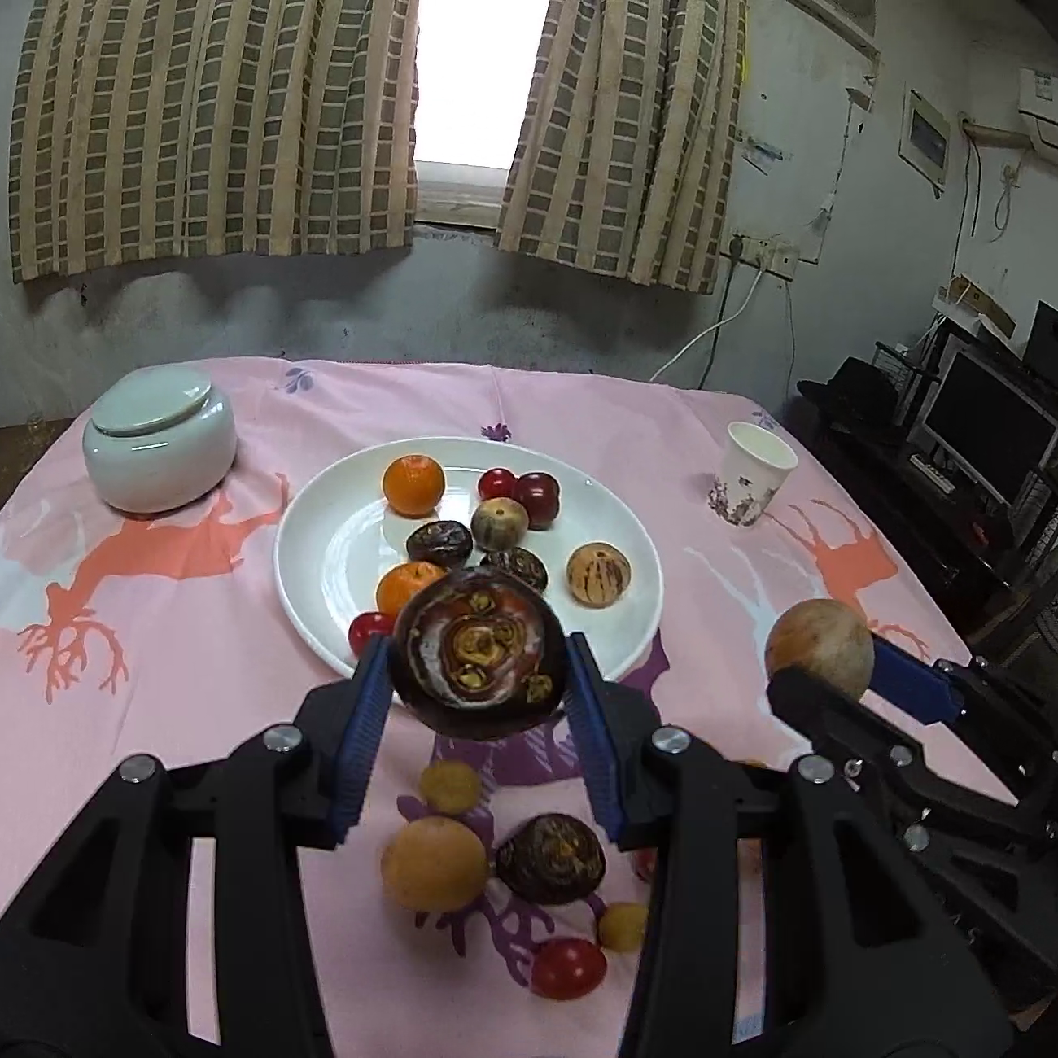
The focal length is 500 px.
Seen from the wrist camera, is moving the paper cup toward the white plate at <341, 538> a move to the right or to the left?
left
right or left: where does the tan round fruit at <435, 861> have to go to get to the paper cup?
right
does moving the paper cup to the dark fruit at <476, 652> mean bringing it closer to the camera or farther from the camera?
closer
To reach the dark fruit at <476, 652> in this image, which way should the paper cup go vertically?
down
